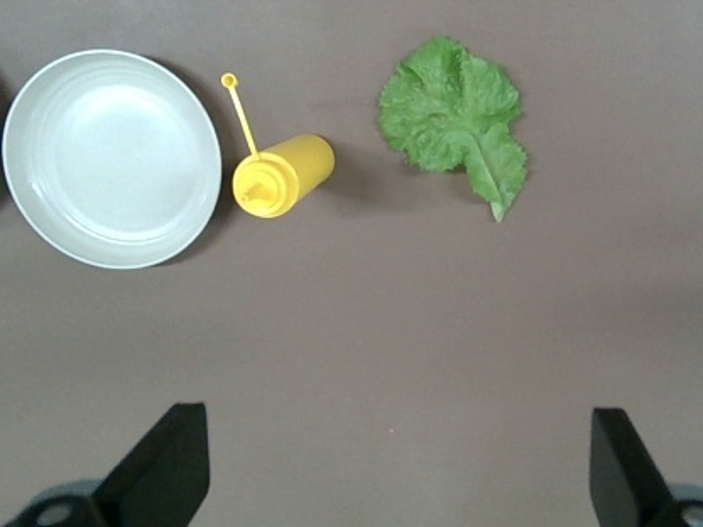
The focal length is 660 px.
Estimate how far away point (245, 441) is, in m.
0.653
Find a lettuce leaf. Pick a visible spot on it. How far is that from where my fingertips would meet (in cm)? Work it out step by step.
Where the fingertips would meet: at (405, 423), depth ~ 16.4 cm
Lettuce leaf: at (450, 102), depth ~ 57.4 cm
Ahead = object depth - fingertip depth = 57.4 - 16.4 = 41.0 cm
Right of the fingertips ~ 1.2 cm
Down from the fingertips ~ -13.2 cm
Straight-line distance = sqrt(ahead**2 + right**2 + down**2) = sqrt(41.0**2 + 1.2**2 + (-13.2)**2) = 43.1 cm
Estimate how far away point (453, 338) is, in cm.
62.9
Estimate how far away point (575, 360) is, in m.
0.630
